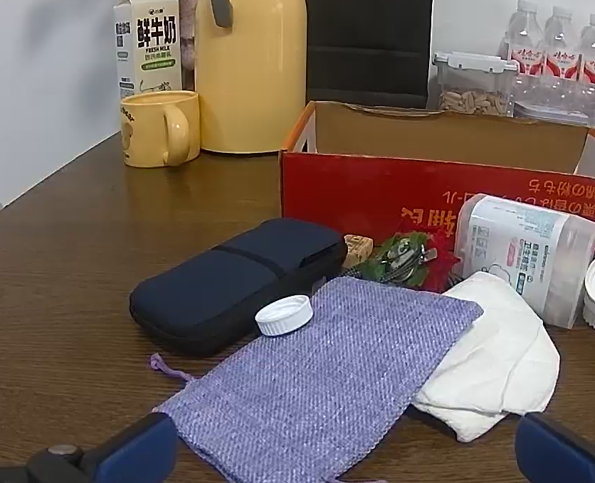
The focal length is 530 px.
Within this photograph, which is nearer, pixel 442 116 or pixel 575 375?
pixel 575 375

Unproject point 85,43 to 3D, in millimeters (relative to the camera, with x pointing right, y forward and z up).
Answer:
(-378, 842, 352)

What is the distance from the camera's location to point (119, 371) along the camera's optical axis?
263 millimetres

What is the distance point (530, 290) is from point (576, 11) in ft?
2.237

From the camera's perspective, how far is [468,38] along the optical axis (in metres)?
0.781

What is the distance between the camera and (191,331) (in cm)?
26.0

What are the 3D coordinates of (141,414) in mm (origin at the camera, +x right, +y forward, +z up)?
(-75, 235, -80)

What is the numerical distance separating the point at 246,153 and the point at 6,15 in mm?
623

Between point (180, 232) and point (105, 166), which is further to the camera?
point (105, 166)

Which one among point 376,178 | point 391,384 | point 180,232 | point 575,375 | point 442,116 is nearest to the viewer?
point 391,384

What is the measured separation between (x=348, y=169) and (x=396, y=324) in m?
0.147

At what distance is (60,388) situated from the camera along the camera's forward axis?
0.250 meters

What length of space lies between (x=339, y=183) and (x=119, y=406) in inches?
8.45

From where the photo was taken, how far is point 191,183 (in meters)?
0.540

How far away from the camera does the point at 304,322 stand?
27.0cm

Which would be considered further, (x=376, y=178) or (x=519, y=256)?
(x=376, y=178)

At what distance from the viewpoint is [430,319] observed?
24.9 cm

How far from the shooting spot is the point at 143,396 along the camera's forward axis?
0.247 meters

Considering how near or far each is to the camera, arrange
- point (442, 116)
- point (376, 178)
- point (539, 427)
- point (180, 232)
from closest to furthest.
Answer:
point (539, 427) < point (376, 178) < point (180, 232) < point (442, 116)

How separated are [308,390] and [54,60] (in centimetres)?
86.9

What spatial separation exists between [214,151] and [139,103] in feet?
0.364

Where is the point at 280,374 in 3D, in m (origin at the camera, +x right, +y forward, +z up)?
(-0.008, 0.245, -0.062)

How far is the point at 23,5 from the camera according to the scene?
0.820m
